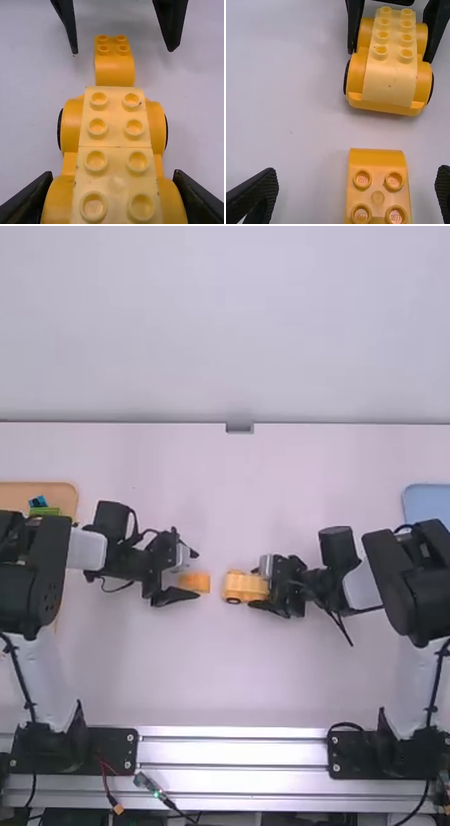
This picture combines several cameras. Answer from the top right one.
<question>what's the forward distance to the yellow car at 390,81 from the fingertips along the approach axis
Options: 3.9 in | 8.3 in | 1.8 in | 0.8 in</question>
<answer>1.8 in</answer>
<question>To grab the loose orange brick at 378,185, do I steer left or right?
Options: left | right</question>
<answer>right</answer>
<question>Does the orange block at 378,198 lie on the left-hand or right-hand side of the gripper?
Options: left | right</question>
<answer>right</answer>
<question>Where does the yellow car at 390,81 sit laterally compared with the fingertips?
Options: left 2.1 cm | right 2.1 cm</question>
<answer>right 2.1 cm</answer>
